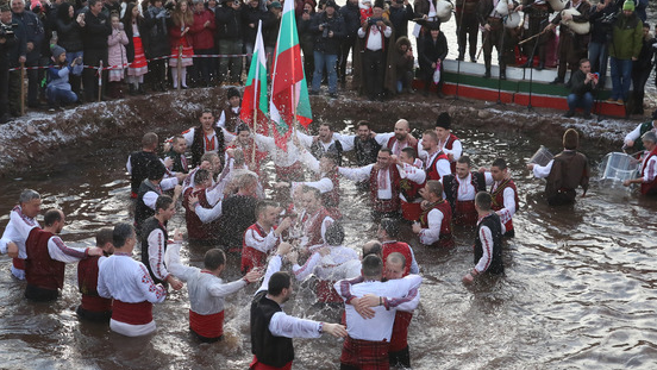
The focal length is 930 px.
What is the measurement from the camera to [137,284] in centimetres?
931

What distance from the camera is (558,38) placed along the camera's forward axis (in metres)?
19.3

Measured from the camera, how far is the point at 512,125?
1887 cm

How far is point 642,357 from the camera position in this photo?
31.4 feet

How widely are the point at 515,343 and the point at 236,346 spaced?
2.95 m

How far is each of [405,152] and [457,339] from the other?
3.63m

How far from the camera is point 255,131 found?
13.8 m

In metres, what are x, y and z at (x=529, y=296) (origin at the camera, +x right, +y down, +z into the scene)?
(2.38, 1.33, 10.98)

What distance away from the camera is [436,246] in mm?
12456

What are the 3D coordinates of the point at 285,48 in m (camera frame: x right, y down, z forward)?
(-0.59, -1.87, 12.72)

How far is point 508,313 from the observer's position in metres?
10.5

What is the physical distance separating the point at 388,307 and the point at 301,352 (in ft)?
5.07

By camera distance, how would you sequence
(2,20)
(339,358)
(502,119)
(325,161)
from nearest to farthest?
(339,358) → (325,161) → (2,20) → (502,119)

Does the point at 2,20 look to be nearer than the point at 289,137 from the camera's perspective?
No

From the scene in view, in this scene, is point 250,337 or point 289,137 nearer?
point 250,337

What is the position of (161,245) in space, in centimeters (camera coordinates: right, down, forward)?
(-184, 67, 1021)

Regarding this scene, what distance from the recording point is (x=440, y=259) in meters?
12.1

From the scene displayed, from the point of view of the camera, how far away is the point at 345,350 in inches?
343

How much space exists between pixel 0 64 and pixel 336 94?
705cm

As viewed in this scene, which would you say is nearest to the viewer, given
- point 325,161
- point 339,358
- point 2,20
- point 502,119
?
point 339,358

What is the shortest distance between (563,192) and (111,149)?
8.22 m

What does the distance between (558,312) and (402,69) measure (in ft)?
32.1

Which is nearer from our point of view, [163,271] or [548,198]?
[163,271]
